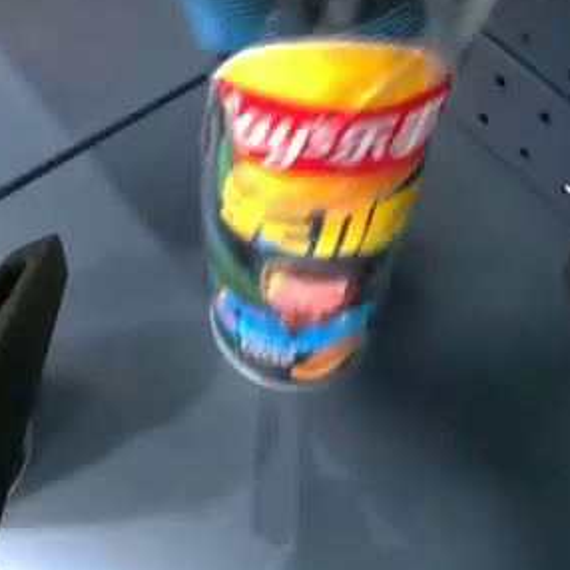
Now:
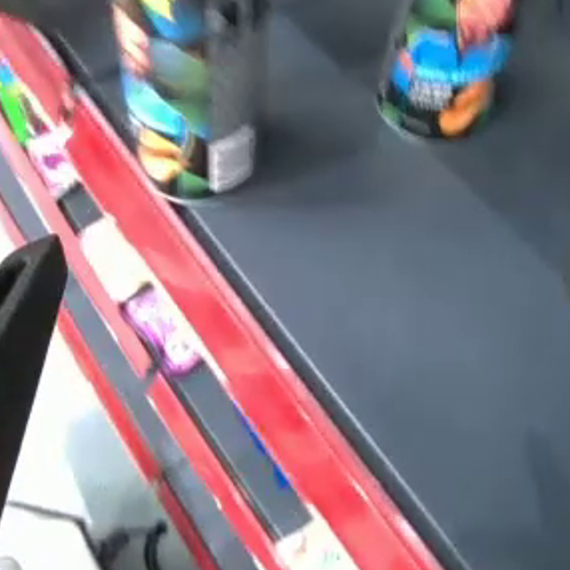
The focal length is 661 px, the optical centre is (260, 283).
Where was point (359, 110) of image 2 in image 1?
[190, 329]
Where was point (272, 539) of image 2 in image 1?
out of view
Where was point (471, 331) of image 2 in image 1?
out of view
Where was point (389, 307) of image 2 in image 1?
out of view
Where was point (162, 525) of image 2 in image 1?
out of view
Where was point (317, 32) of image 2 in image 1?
[140, 189]
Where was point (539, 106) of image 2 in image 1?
[450, 295]
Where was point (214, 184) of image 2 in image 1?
out of view
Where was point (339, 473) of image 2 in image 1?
out of view
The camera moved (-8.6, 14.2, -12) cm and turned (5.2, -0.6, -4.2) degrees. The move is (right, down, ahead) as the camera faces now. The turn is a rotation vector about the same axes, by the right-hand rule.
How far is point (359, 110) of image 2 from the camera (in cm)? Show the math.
In image 1: (190, 329)
Lens distortion: small
With the camera's turn undone = (190, 329) rotated by (-5.2, 0.6, 4.2) degrees = (191, 385)
Parallax in y = 385 - 110 = 275 px
Pixels from centre = 385 - 283 = 102 px
Depth = (focal length · move down - pixels from centre · move ahead) / parallax = (661 · 14.2 - 102 · (-12)) / 275 = (9386.2 - (-1224)) / 275 = 10610.2 / 275 = 38.6 cm
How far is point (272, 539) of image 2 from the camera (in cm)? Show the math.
In image 1: out of view, so can't triangulate
Depth by eye ≈ 65.1 cm
